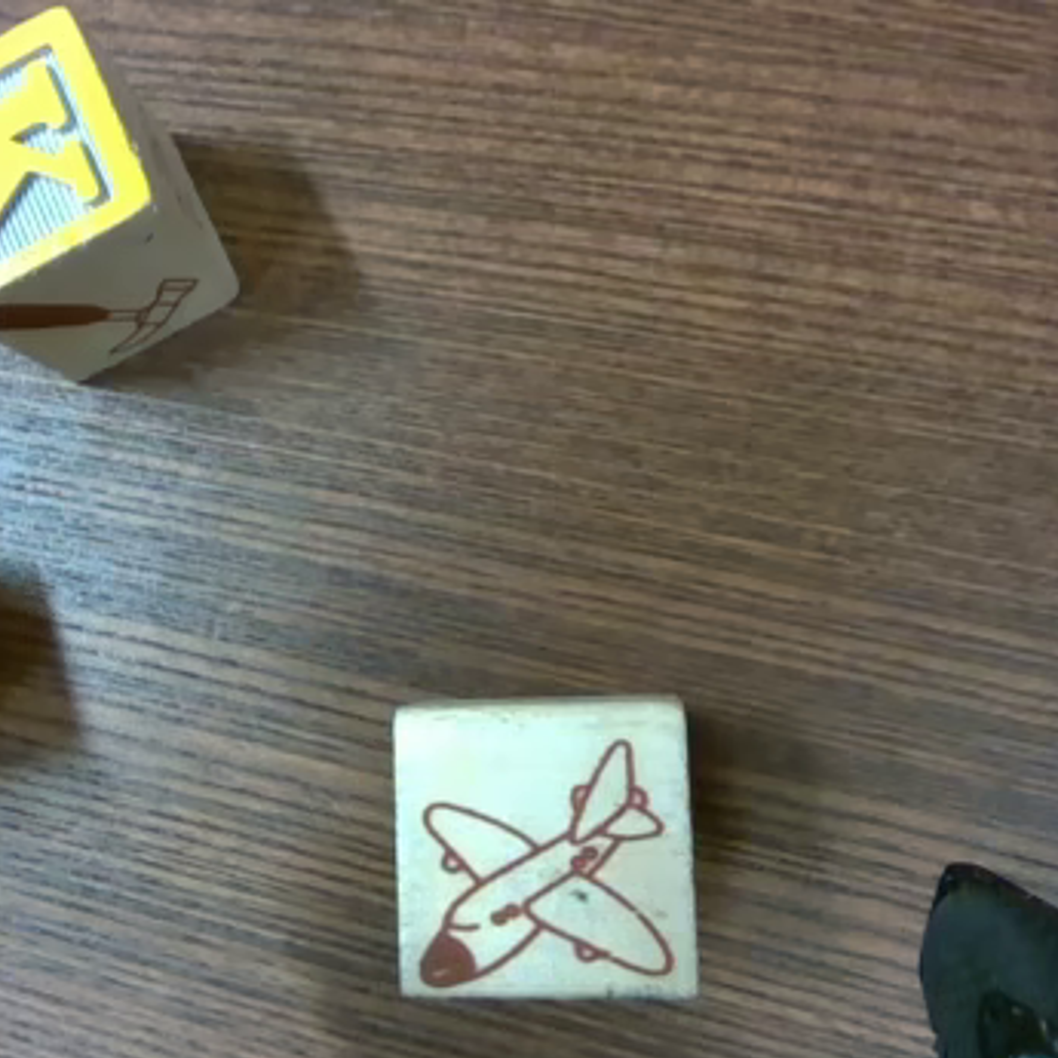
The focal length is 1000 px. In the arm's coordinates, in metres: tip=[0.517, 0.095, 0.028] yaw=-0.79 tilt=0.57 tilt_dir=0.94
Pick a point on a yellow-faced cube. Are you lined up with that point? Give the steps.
Yellow-faced cube: at (44, 197)
Going straight down, the gripper lands at: (451, 900)
Error right in the image ≈ -0.048 m
Error up in the image ≈ 0.078 m
Image right, in the arm's axes = (cos(yaw), sin(yaw)) = (cos(-0.79), sin(-0.79)) = (0.704, -0.710)
Image up, in the arm's axes = (-sin(yaw), cos(yaw)) = (0.710, 0.704)
Move = error right · image right + error up · image up = -0.048 · (0.704, -0.710) + 0.078 · (0.710, 0.704) = (0.022, 0.089) m
New position = tip + move = (0.517, 0.095) + (0.022, 0.089) = (0.539, 0.184) m
Distance to move = √(0.022² + 0.089²) = 0.092 m
Lined up (within 0.02 m)? 0.092 ≥ 0.02, so no
